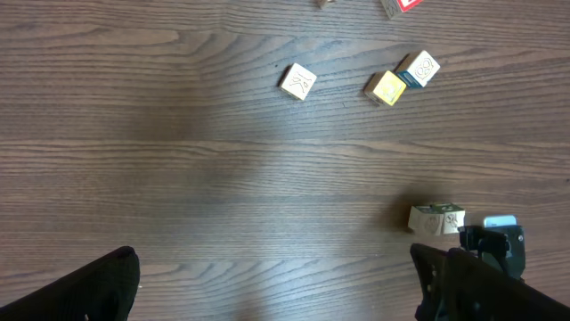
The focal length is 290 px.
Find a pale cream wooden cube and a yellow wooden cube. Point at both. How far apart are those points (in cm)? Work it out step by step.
Pale cream wooden cube: at (297, 83), depth ~ 31.5 cm
Yellow wooden cube: at (385, 88), depth ~ 32.7 cm
Gap in the image plane ~ 10.0 cm
Depth gap = 32.7 - 31.5 = 1.2 cm
Distance = sqrt(gap in the image plane**2 + depth gap**2) = sqrt(10.0**2 + 1.2**2) = 10.1 cm
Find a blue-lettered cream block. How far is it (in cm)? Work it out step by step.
Location: (419, 68)
Edges: (406, 58), (429, 80)
Span in pixels = sqrt((429 - 406)**2 + (80 - 58)**2) = 32 px
Real span ~ 3.6 cm
Depth = focal length * real span / span in pixels = 290 * 3.6 / 32 = 32.6 cm
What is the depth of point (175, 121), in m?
0.336
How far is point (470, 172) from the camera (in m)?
0.397
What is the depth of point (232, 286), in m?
0.389
